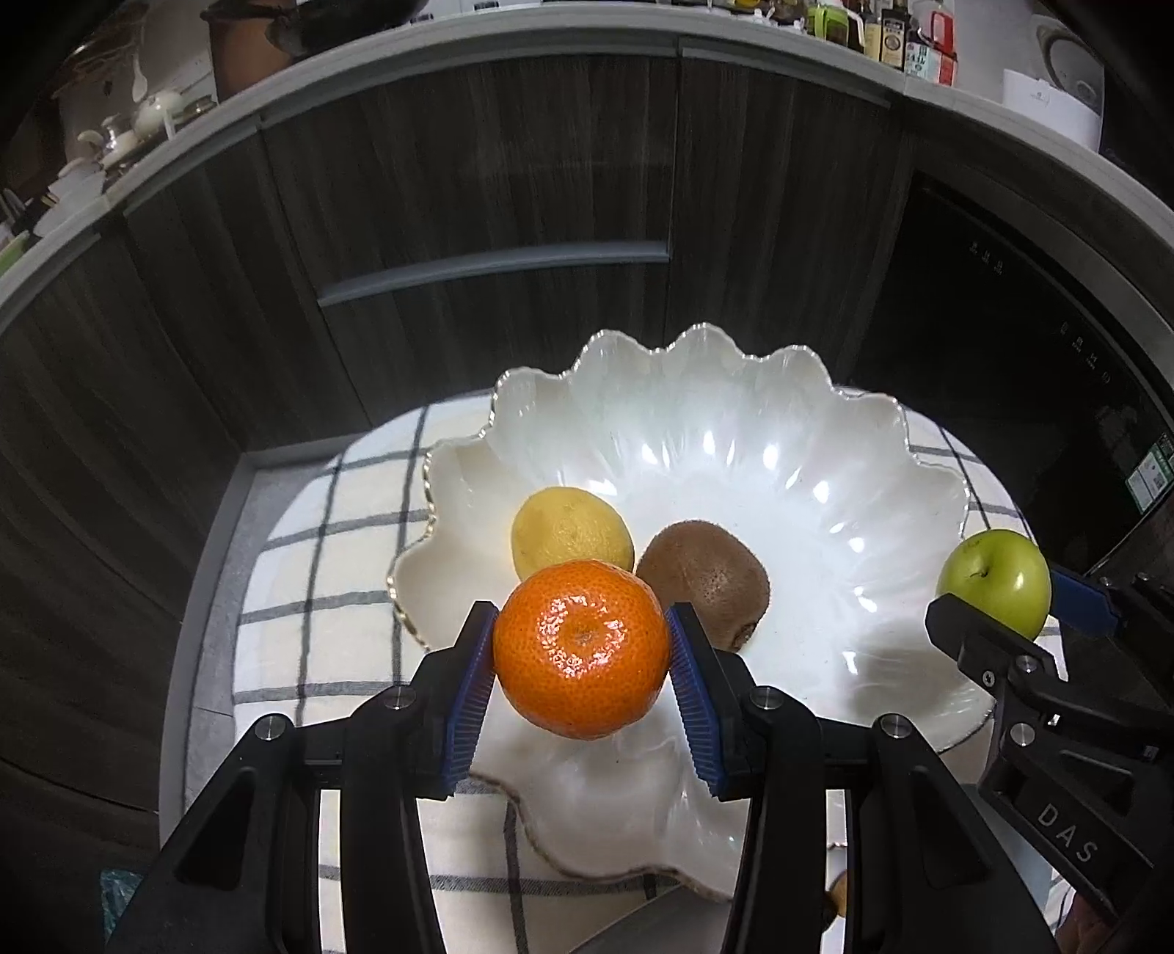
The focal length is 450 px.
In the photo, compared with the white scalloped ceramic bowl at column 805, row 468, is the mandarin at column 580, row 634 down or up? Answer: Down
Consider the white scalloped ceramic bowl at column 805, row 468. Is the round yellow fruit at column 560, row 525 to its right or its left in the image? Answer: Left
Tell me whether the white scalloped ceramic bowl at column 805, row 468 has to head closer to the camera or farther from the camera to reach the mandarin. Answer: Closer
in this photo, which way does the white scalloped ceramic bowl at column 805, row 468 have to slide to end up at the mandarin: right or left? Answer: Left
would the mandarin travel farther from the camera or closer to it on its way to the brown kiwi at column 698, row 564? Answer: Farther
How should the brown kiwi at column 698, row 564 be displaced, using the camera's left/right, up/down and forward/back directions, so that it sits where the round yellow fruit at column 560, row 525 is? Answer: Left by 2.3 inches, up by 0.6 inches, forward by 0.5 inches
